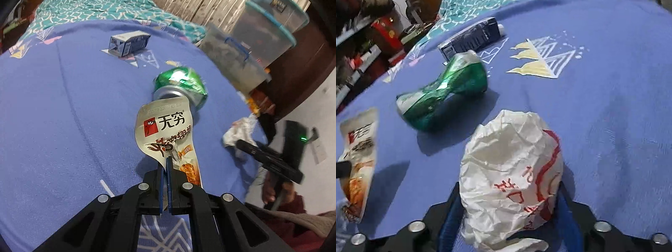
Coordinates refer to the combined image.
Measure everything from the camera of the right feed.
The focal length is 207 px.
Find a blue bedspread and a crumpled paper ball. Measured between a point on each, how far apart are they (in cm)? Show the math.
Blue bedspread: at (625, 111), depth: about 15.2 cm
Crumpled paper ball: at (511, 181), depth: about 9.9 cm
Offset in the image plane: about 10.6 cm
Depth offset = 15.2 - 9.9 = 5.3 cm
Straight-line distance = sqrt(offset in the image plane^2 + depth offset^2) = sqrt(10.6^2 + 5.3^2) = 11.9 cm
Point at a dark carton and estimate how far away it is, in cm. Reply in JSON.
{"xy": [471, 39], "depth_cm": 35.6}
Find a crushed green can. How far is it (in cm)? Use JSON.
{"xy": [445, 95], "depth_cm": 18.8}
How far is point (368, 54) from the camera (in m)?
1.589
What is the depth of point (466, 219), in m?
0.096
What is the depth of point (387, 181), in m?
0.212
